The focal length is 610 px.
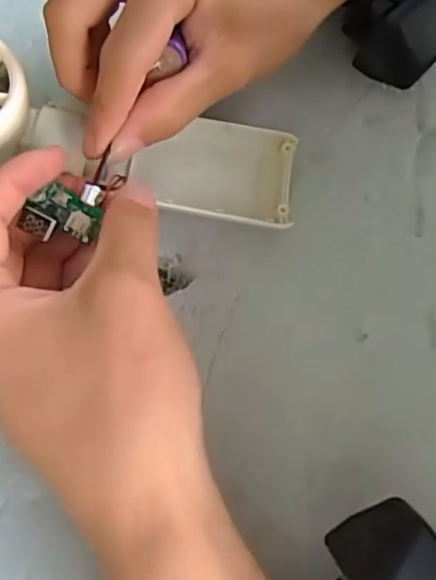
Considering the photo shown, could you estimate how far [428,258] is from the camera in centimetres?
26.5

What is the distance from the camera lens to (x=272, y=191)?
0.251 meters

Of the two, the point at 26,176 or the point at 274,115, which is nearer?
the point at 26,176

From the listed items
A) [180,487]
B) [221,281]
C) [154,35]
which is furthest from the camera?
[221,281]

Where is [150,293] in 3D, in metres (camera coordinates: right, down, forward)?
(-0.020, 0.000, 0.183)

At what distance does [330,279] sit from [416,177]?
0.061 m

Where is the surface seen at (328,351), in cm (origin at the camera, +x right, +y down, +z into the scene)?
(4.1, 2.1, 25.4)

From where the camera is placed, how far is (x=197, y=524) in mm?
169

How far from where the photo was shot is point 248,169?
254 millimetres

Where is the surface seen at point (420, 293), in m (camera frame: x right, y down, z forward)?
(0.079, -0.001, 0.261)

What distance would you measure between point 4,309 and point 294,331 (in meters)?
0.121

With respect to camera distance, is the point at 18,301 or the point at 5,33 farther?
the point at 5,33

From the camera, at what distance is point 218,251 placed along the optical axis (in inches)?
10.25

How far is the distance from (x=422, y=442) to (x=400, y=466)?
0.039 ft

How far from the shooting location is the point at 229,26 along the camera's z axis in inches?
8.18

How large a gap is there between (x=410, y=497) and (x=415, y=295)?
0.072 metres

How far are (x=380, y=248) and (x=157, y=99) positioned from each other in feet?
0.373

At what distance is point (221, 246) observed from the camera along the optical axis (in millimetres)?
261

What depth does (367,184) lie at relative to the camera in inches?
10.63

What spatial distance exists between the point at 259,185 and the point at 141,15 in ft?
0.294

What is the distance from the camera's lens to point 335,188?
26.9 cm

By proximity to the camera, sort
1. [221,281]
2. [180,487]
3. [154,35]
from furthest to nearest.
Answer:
[221,281] → [154,35] → [180,487]

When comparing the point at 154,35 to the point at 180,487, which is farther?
the point at 154,35
